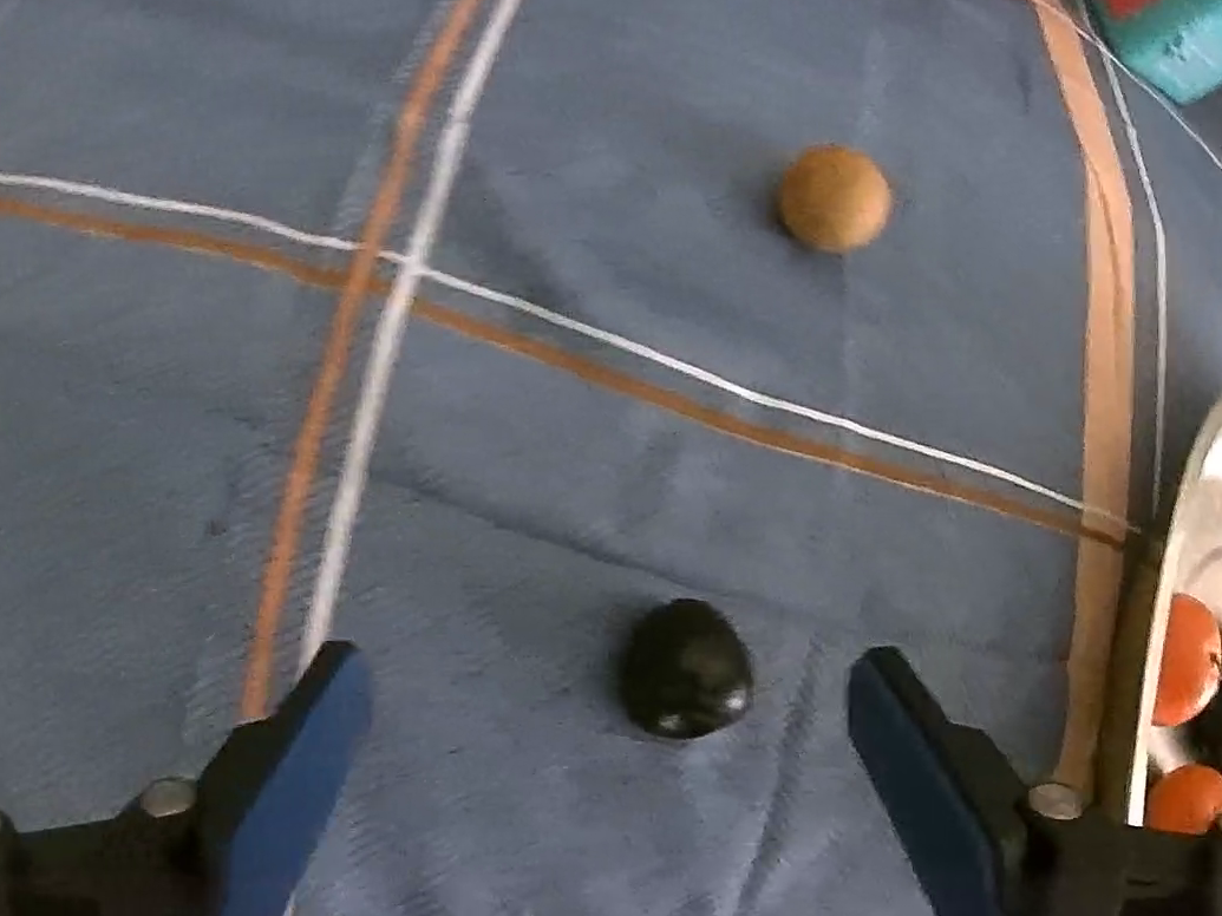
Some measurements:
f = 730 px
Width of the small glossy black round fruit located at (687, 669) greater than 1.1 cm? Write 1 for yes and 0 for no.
1
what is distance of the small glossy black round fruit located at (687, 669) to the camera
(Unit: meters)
0.129 m
